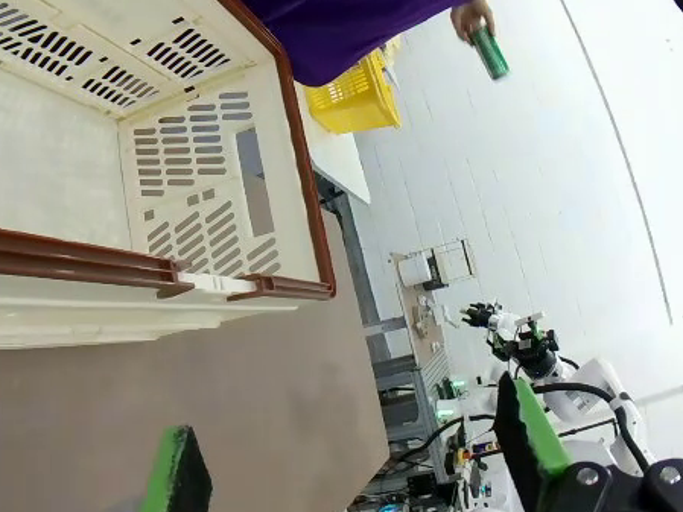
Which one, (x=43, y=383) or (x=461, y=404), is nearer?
(x=43, y=383)

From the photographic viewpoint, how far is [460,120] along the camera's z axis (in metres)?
4.341

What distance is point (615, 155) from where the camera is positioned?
12.755 feet

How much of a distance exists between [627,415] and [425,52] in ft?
12.945

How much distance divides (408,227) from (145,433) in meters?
4.176

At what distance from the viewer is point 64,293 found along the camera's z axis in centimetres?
20.9

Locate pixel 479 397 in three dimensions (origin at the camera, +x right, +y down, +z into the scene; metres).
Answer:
(0.840, 0.848, 3.174)

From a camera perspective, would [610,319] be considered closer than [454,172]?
Yes

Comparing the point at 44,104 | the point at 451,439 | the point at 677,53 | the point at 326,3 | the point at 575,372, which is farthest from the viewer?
the point at 677,53

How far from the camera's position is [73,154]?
48.1 cm

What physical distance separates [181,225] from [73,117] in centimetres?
15.6

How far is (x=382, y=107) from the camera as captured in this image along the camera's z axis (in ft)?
4.837

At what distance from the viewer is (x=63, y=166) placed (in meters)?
0.465

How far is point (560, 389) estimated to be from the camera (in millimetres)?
1200

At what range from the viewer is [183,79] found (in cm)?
51.9

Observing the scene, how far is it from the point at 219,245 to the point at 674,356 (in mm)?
4296

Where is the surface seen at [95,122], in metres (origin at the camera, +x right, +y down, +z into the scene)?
(-0.255, -0.142, 0.523)

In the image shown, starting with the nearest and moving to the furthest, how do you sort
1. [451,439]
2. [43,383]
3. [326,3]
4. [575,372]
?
[43,383] < [326,3] < [575,372] < [451,439]

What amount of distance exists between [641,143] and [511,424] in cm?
442.5

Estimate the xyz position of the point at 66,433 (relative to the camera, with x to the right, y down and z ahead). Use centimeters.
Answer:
(-22.1, 14.2, 38.8)

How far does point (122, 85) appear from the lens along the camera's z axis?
1.645 feet

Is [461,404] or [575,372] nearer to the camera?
[575,372]

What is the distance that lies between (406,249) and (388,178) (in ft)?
2.045
